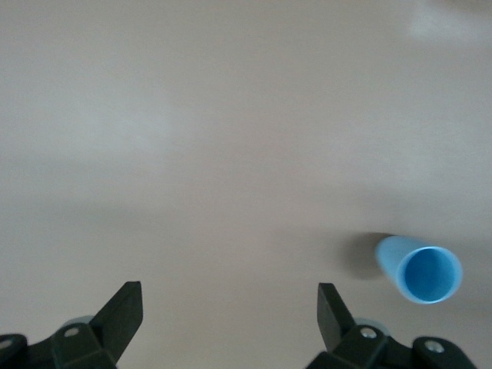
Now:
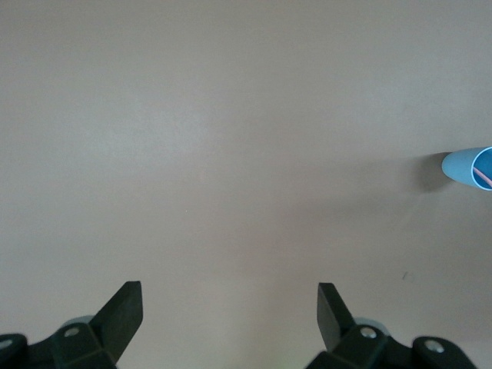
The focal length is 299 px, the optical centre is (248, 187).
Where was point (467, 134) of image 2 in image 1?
[416, 217]
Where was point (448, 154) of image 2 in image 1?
[386, 236]
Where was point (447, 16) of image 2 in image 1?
[418, 66]
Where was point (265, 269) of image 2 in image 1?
hidden
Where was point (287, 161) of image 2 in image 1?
[185, 198]
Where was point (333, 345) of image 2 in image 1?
on the gripper
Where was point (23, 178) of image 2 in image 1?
out of view
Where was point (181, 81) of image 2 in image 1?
[74, 66]
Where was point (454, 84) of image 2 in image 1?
[412, 151]
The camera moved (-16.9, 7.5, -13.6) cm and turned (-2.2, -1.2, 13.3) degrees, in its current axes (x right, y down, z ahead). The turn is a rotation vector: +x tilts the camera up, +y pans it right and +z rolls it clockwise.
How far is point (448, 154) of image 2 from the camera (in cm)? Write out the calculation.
Match in image 1: (386, 236)
Lens distortion: small
Without the rotation = (386, 236) rotated by (2.2, 1.2, -13.3) degrees = (399, 191)
Disparity in x = 399 - 448 = -49 px
Pixels from centre = 399 - 248 = 151 px
Depth = (focal length * move right - pixels from centre * move ahead) / disparity = (299 * (-16.9) - 151 * (-13.6)) / (-49) = (-5053.1 - (-2053.6)) / (-49) = -2999.5 / (-49) = 61.2 cm
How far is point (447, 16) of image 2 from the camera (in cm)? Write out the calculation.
Match in image 1: (418, 66)
Lens distortion: small
Without the rotation = (418, 66) rotated by (2.2, 1.2, -13.3) degrees = (395, 13)
Disparity in x = 395 - 447 = -52 px
Pixels from centre = 395 - 248 = 147 px
Depth = (focal length * move right - pixels from centre * move ahead) / disparity = (299 * (-16.9) - 147 * (-13.6)) / (-52) = (-5053.1 - (-1999.2)) / (-52) = -3053.9 / (-52) = 58.7 cm
